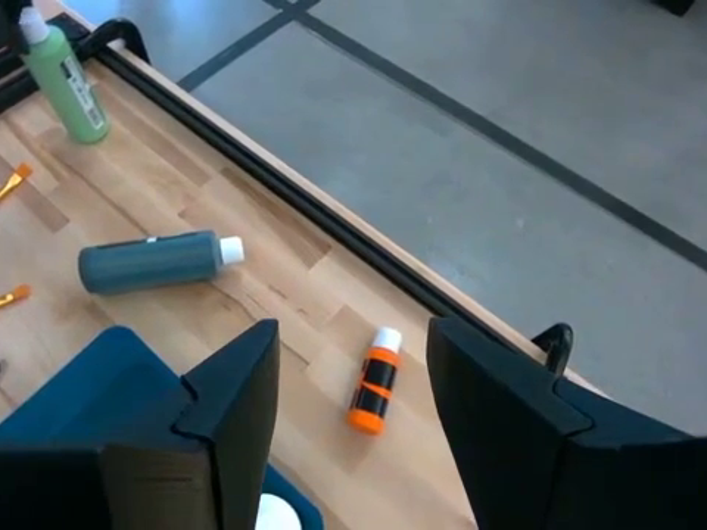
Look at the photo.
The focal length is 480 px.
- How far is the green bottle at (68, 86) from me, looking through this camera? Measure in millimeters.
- Around 505 millimeters.
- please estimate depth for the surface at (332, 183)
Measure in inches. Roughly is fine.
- Around 64 inches.
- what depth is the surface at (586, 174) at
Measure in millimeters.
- Around 1765 millimeters.
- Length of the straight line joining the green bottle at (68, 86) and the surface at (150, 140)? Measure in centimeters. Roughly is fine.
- Around 11 centimeters.
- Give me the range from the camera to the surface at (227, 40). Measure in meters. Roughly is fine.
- Around 1.91 meters.
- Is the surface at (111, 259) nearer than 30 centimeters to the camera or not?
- No.
